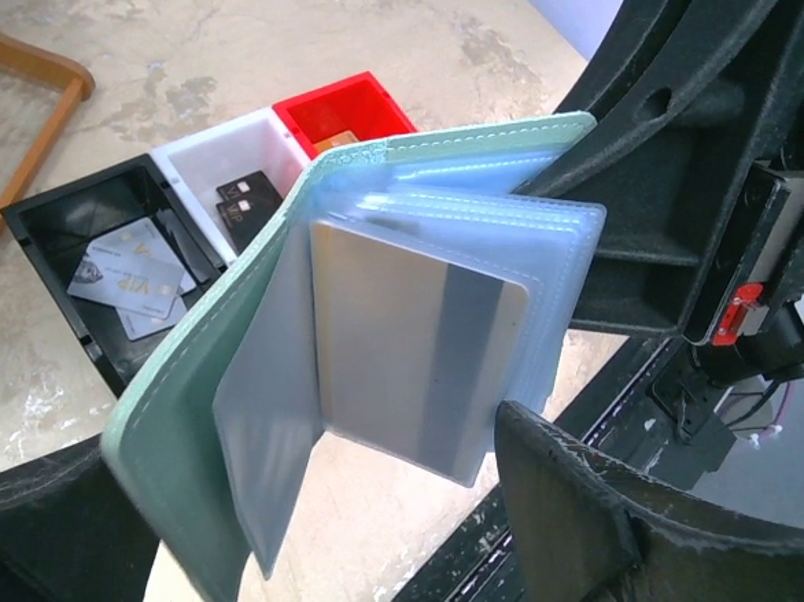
<question>To centre the thin silvery grey credit card at column 122, row 280 in the photo, should the camera be panned left or right?</question>
<answer>Left.</answer>
<question>Which sideways error, left or right from the camera's view, does the gripper have when the thin silvery grey credit card at column 122, row 280 is the reference?</question>
<answer>Right.</answer>
